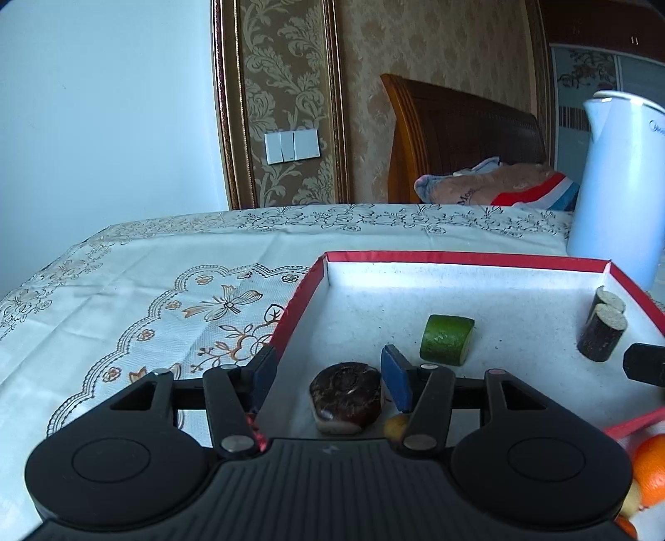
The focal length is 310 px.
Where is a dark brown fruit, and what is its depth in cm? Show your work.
Position in the image: (346, 398)
Opposite edges: (310, 401), (382, 395)
Span in pixels = sqrt((382 - 310)^2 + (401 - 395)^2) = 72 px
Physical span: about 3.7 cm
Distance = focal length * physical span / span in pixels = 310 * 3.7 / 72 = 15.9 cm
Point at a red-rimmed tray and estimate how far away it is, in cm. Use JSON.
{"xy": [466, 258], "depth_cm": 26.9}
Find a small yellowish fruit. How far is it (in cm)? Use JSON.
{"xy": [396, 425], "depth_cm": 13.1}
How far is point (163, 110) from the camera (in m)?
0.66
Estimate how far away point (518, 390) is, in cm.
7.7
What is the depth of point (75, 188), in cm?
64.2
